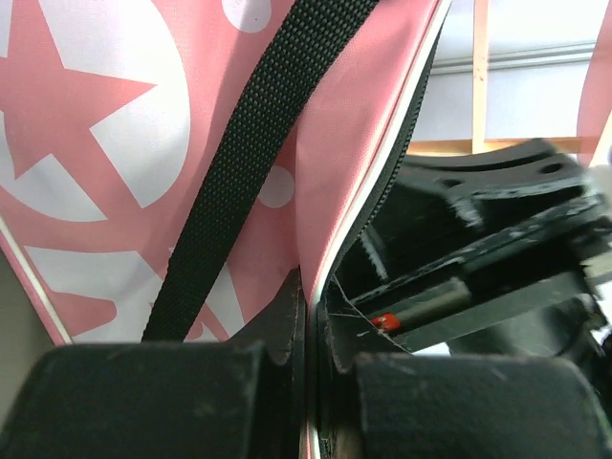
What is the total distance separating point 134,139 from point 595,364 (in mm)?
205

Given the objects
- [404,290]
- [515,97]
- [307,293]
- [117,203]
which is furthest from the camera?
[515,97]

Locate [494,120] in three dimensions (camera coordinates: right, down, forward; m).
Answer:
(0.418, -0.250, 0.842)

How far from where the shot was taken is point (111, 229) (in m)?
0.177

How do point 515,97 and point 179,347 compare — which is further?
point 515,97

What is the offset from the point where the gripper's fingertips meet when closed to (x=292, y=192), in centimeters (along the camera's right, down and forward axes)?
(-0.8, -3.3, -1.1)

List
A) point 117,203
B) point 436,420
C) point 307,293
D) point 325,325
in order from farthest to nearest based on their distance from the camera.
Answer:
point 117,203 > point 307,293 > point 325,325 > point 436,420

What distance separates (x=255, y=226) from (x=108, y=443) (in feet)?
0.398

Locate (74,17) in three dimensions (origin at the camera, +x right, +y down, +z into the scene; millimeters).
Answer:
(-91, -81, 141)

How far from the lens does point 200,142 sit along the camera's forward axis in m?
0.149

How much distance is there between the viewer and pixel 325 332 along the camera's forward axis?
0.279ft

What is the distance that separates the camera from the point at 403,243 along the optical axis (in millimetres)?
141

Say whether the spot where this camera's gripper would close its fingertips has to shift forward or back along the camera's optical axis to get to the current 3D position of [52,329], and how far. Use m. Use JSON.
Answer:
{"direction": "forward", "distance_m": 0.051}

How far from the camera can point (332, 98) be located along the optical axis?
11.0cm

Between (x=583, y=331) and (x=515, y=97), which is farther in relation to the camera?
(x=515, y=97)

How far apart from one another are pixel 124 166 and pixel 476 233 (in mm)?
144

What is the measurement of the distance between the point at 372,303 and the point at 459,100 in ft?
2.865

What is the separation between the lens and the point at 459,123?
2.859ft

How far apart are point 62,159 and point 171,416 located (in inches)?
6.79

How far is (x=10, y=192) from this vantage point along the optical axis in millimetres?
173

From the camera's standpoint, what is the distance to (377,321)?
0.137 meters

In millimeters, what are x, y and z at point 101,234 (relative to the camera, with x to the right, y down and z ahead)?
(-101, 2, 179)

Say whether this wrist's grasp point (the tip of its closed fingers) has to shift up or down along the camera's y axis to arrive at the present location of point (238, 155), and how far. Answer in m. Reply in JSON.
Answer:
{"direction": "up", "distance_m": 0.045}

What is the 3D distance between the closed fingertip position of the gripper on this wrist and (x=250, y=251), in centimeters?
2.8

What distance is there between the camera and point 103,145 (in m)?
0.158
